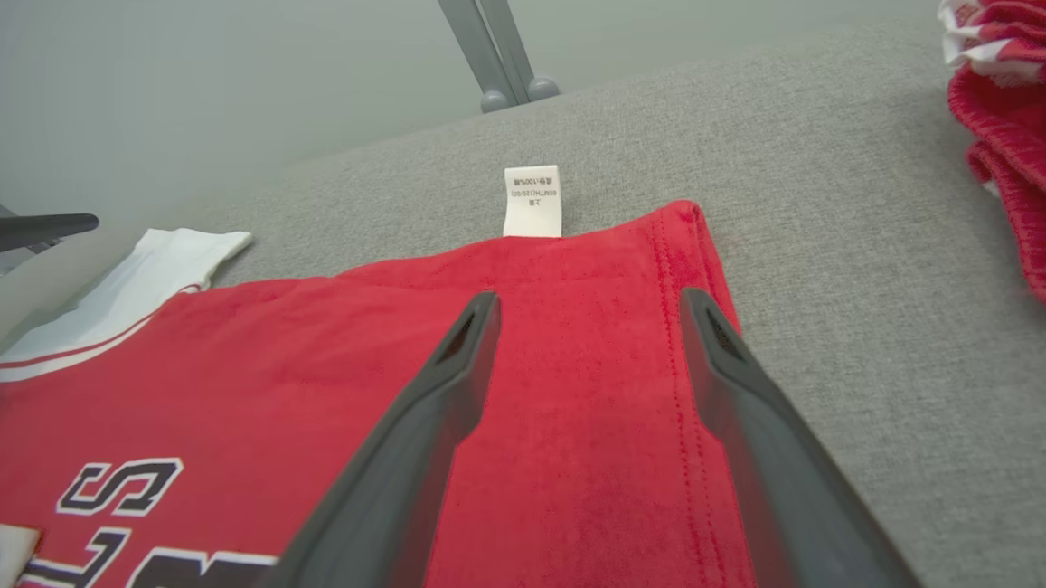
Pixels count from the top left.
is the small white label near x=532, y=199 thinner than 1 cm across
No.

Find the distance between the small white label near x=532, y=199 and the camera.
7.7 in.

